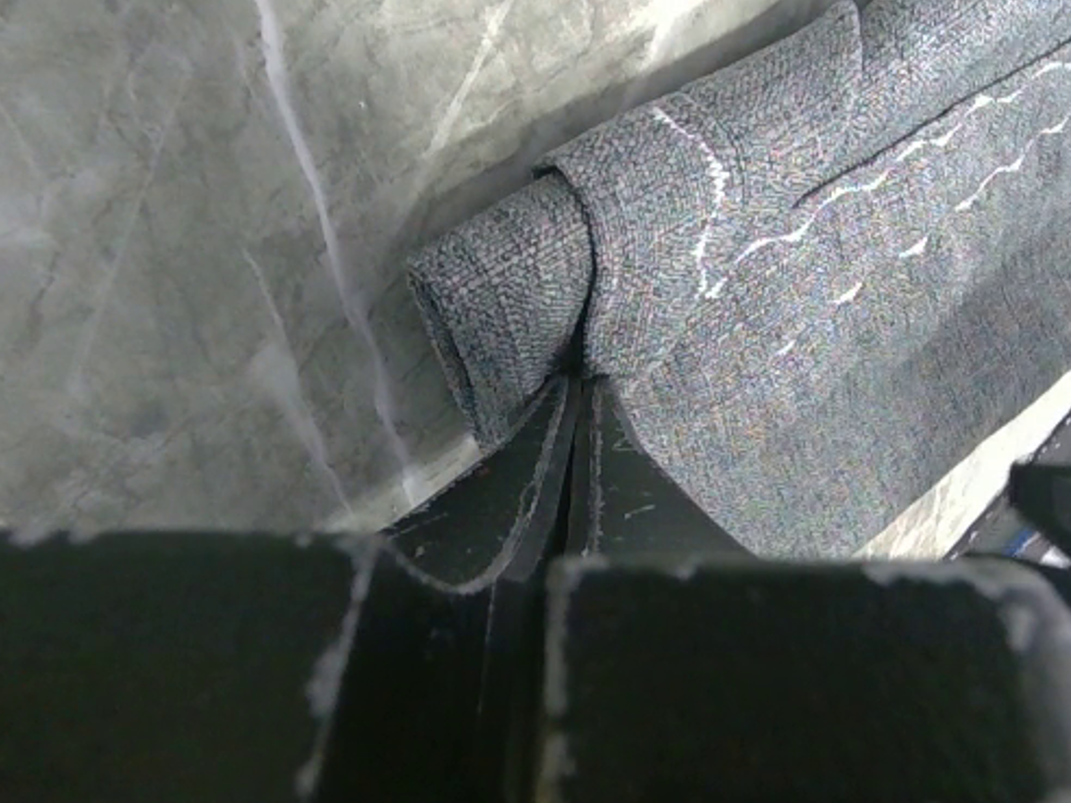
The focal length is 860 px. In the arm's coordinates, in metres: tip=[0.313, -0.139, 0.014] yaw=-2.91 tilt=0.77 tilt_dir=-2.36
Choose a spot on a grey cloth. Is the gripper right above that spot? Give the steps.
Grey cloth: pixel (823, 260)
Going straight down, the gripper lands at: (552, 371)
Gap right in the image ≈ 0.065 m
Gap up in the image ≈ 0.005 m
Image right, in the arm's axes = (cos(yaw), sin(yaw)) = (cos(-2.91), sin(-2.91)) = (-0.973, -0.230)
Image up, in the arm's axes = (-sin(yaw), cos(yaw)) = (0.230, -0.973)
Move = gap right · image right + gap up · image up = 0.065 · (-0.973, -0.230) + 0.005 · (0.230, -0.973) = (-0.062, -0.020) m
New position = tip + move = (0.313, -0.139) + (-0.062, -0.020) = (0.251, -0.159) m
Length of the move = √((-0.062)² + (-0.020)²) = 0.065 m
Lined up (within 0.02 m)? 0.065 ≥ 0.02, so no
